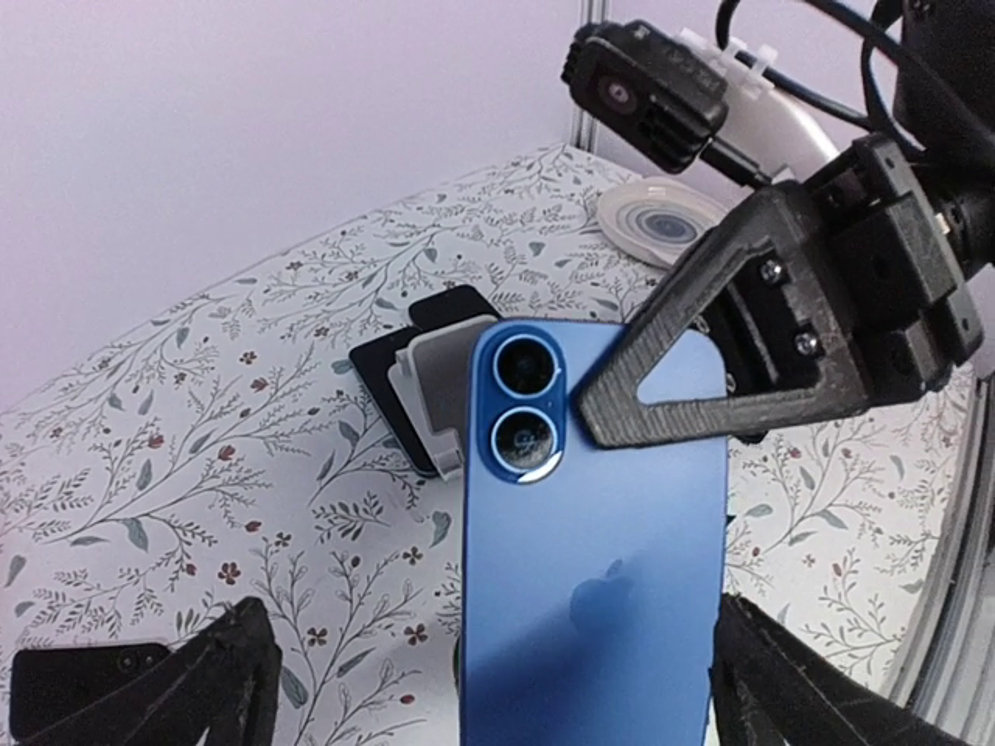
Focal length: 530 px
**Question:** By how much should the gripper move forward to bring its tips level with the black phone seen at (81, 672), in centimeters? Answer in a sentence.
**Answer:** The approach depth from the fingertips to the black phone seen at (81, 672) is about 6.4 cm.

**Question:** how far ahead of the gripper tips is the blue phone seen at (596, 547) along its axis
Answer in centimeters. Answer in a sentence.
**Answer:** Depth-wise, along the approach, the blue phone seen at (596, 547) lies in front of the fingers by 3.2 cm.

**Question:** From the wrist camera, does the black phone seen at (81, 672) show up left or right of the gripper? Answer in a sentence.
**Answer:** Relative to the end effector, the black phone seen at (81, 672) falls on the left.

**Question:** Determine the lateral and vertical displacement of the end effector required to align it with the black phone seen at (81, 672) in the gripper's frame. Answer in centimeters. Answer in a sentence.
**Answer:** The gripper should go 27.6 cm to the left and 20.0 cm down.

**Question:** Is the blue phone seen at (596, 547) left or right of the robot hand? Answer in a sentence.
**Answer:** To grasp the blue phone seen at (596, 547), the jaws have to slide right.

